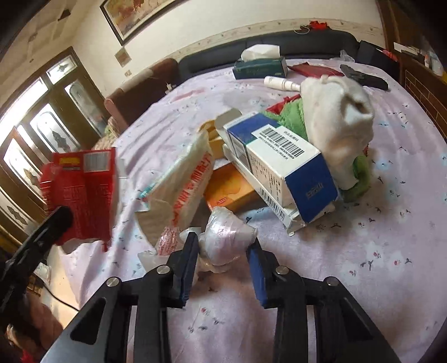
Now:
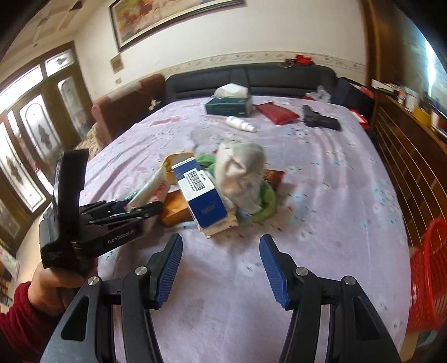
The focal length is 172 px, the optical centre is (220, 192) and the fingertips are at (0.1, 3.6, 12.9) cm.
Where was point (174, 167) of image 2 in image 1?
[228, 127]
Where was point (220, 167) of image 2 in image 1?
[328, 112]
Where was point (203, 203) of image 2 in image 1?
[307, 179]
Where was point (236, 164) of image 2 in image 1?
[355, 105]
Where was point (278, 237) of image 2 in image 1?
[378, 221]
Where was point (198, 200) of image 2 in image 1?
[300, 174]
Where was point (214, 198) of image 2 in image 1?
[321, 169]
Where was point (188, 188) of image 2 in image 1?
[273, 154]
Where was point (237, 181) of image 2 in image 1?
[356, 133]
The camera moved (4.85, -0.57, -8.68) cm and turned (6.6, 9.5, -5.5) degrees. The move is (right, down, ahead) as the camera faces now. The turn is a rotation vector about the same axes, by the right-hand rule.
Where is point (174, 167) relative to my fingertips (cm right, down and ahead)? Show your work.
Match in image 1: (228, 127)
Lens distortion: small
With the camera's turn undone = (228, 127) rotated by (-6.6, -9.5, 5.5) degrees = (205, 148)
Disparity in x = 205 − 174 = 31 px
Pixels from centre = 205 − 220 = -15 px
Depth = (focal length × move right − pixels from centre × move ahead) ÷ disparity = (172 × 4.85 − (-15) × (-8.68)) ÷ 31 = (834.2 − 130.2) ÷ 31 = 704 ÷ 31 = 22.7 cm
Right of the camera ≈ -6.3 cm
Down from the camera ≈ -3.4 cm
From the fingertips = (right, down, depth) − fingertips = (-6.3, -3.4, 22.7) − (0.1, 3.6, 12.9) = (-6.4, -7.0, 9.8) cm
Would the fingertips close on that exact spot? no
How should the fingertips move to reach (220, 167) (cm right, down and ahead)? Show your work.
Match in image 1: (328, 112)
Lens distortion: too large to triangulate
Depth by eye ≈ 17.9 cm
Right of the camera = (x − centre x) × depth ÷ focal length = (220 − 220) × 17.9 ÷ 172 = 0.0 cm
Down from the camera = (y − centre y) × depth ÷ focal length = (167 − 192) × 17.9 ÷ 172 = -2.6 cm
From the fingertips = (right, down, depth) − fingertips = (0.0, -2.6, 17.9) − (0.1, 3.6, 12.9) = (-0.1, -6.2, 5.0) cm
Would the fingertips close on that exact spot? no
